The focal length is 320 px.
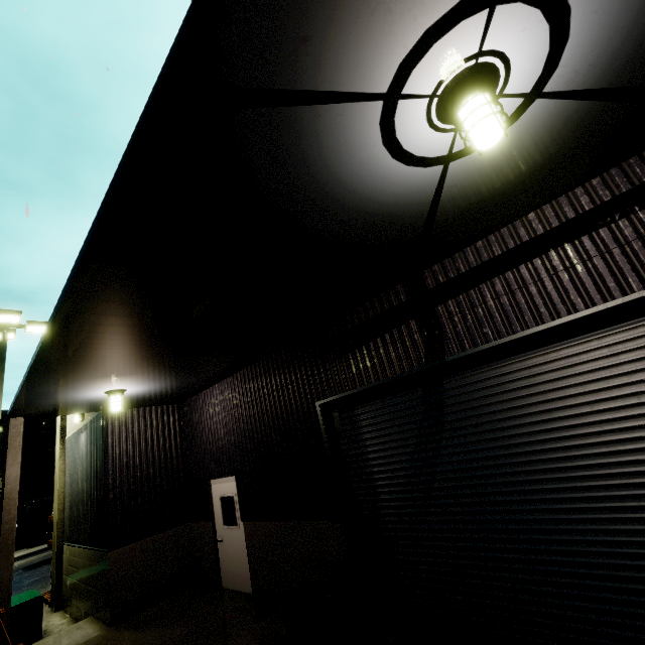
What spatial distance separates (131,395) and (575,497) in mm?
8680

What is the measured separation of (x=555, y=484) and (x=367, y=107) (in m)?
4.52

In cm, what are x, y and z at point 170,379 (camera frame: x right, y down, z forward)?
(-346, 130, 736)

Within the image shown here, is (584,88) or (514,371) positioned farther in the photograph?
(514,371)

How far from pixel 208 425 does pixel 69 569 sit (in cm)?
714

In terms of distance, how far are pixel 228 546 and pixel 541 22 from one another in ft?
33.6

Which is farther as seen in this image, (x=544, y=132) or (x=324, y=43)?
(x=544, y=132)

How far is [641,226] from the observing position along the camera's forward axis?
3318 mm

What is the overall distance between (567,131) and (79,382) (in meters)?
7.98

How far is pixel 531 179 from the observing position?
3.36 metres

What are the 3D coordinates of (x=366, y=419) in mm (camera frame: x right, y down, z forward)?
(784, 1740, 5770)

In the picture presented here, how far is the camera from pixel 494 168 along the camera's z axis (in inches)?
120

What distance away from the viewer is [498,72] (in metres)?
2.14

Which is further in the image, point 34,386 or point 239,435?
point 239,435

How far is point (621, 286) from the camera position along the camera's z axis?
339 centimetres

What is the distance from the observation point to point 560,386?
12.8 feet

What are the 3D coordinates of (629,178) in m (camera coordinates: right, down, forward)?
(3.25, -1.52, 3.41)

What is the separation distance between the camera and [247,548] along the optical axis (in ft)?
24.1

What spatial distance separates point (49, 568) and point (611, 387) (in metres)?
26.0

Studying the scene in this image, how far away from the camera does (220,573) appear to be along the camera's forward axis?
320 inches

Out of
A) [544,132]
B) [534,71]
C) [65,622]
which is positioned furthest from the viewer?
[65,622]

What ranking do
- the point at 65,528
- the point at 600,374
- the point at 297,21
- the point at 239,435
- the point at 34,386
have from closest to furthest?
the point at 297,21 < the point at 600,374 < the point at 34,386 < the point at 239,435 < the point at 65,528

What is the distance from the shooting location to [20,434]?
730 centimetres
